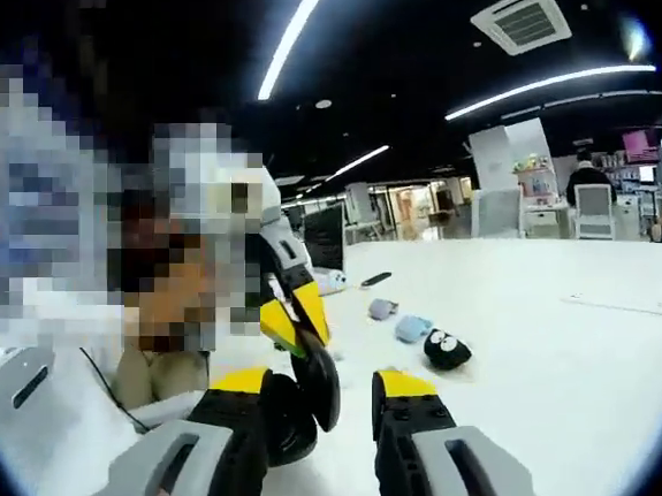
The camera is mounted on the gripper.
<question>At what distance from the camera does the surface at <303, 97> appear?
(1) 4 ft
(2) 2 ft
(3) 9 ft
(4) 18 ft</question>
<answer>3</answer>
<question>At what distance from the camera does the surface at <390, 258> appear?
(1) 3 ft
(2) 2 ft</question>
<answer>1</answer>
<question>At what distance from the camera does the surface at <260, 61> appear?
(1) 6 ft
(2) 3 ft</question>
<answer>1</answer>
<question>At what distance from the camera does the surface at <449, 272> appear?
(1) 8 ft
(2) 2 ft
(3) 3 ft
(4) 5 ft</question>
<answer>2</answer>
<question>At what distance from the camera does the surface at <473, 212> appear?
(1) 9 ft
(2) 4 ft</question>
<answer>2</answer>
